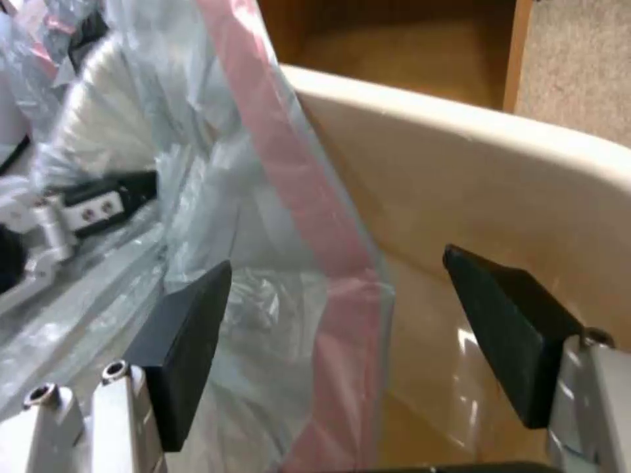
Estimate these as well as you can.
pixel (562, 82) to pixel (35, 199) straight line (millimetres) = 647
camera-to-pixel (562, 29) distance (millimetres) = 529
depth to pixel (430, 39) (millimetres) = 516
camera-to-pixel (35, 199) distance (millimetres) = 160
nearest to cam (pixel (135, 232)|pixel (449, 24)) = pixel (135, 232)
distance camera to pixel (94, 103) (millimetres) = 177
